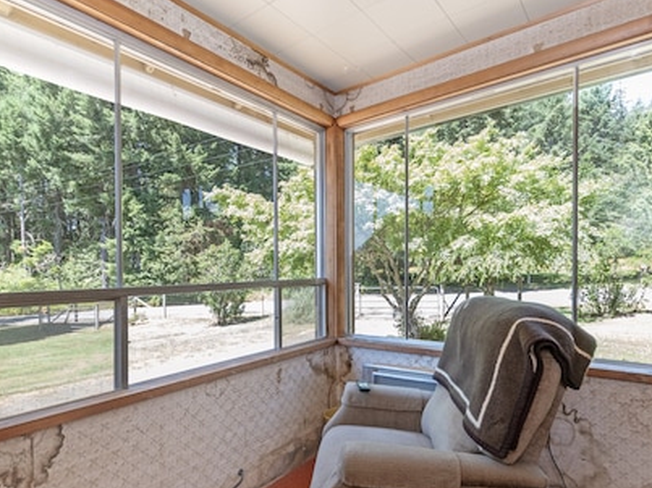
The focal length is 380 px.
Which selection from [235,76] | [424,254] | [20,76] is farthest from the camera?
[424,254]

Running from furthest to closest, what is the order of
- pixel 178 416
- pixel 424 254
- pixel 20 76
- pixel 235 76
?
pixel 424 254
pixel 235 76
pixel 178 416
pixel 20 76

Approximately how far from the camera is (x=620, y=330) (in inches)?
74.6

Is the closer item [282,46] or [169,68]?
[169,68]

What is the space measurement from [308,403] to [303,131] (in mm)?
1951

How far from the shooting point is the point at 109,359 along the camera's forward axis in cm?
166

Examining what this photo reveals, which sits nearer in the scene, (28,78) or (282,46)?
(28,78)

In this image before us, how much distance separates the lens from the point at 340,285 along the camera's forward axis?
2853 mm

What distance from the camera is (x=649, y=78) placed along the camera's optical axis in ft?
6.27

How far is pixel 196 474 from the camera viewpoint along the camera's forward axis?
1809 millimetres

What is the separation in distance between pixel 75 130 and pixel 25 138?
19cm

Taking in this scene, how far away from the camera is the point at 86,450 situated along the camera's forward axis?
1.46 m

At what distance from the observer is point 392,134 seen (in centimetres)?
281

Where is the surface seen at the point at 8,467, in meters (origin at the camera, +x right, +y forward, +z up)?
(-1.11, 1.28, -0.79)

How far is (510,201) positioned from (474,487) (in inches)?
64.8

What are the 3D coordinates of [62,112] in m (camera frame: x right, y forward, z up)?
(-1.08, 1.61, 0.53)

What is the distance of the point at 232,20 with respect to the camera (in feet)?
7.01

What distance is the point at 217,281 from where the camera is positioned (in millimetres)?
2163

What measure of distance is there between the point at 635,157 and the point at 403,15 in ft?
4.61

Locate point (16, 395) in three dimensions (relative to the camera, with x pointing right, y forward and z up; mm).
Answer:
(-1145, 1371, -569)

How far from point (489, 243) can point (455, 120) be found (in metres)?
0.86

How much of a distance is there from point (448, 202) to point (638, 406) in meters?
1.49

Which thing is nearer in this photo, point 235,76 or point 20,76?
point 20,76
